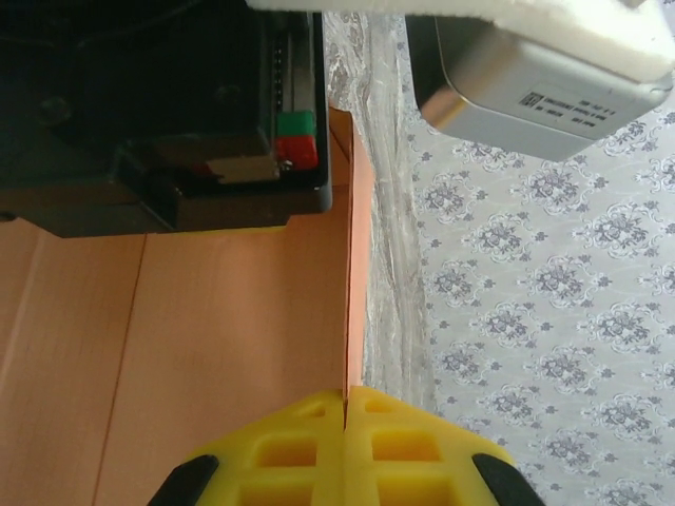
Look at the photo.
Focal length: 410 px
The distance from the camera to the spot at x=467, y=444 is 6.6 cm.
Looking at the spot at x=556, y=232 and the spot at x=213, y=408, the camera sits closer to the spot at x=213, y=408.
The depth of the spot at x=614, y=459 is 52.0 cm.
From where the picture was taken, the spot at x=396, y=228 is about 46.2 cm away.
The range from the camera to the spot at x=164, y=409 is 14.8 cm.
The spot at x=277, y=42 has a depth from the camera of 6.2 cm.
